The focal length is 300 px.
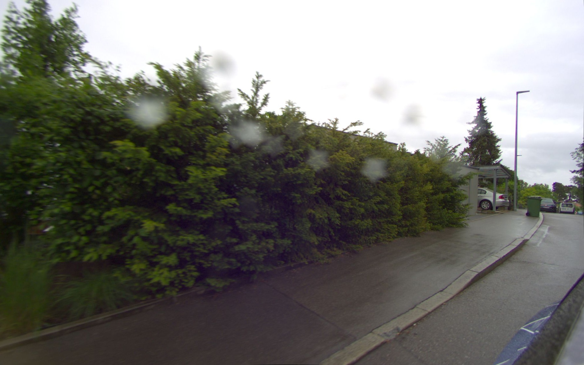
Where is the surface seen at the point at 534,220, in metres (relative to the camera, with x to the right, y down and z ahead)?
(10.90, 1.77, 13.37)

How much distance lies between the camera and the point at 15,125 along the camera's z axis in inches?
142

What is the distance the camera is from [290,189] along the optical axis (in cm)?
455

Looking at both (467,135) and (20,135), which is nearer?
(20,135)

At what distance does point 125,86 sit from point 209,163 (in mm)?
1398

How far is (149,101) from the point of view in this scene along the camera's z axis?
3.25 metres

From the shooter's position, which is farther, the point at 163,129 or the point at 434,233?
the point at 434,233

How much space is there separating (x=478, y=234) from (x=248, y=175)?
7.53 meters

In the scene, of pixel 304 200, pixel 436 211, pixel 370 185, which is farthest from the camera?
pixel 436 211

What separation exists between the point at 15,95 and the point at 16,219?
1420 millimetres

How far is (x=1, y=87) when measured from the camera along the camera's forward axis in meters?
3.20

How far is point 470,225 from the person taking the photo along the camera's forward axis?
1020cm

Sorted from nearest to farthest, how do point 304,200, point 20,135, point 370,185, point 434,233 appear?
1. point 20,135
2. point 304,200
3. point 370,185
4. point 434,233

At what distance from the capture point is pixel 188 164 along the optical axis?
11.8 ft

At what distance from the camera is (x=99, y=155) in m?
3.18

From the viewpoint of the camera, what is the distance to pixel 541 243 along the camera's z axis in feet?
25.5

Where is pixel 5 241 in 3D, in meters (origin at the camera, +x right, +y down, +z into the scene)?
(-3.42, 0.72, 3.64)

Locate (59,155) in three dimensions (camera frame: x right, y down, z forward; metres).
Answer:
(-2.30, -0.22, 3.03)

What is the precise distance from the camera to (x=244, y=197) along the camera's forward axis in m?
3.90

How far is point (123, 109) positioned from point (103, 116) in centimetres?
23

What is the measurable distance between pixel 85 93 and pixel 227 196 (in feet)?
6.25

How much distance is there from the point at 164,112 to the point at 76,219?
1430 millimetres
